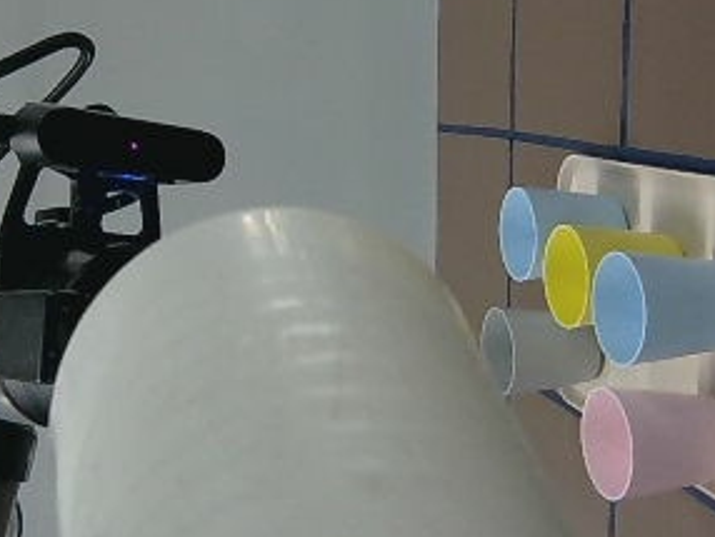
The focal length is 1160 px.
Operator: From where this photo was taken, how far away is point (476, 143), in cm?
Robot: Roughly 127.2 centimeters
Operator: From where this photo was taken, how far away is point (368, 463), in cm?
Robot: Roughly 13.2 centimeters
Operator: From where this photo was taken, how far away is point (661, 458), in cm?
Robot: Roughly 79.1 centimeters
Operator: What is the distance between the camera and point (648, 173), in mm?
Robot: Roughly 915 millimeters
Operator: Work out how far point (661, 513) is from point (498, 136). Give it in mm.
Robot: Roughly 442 millimeters
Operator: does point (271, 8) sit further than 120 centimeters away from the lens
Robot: Yes
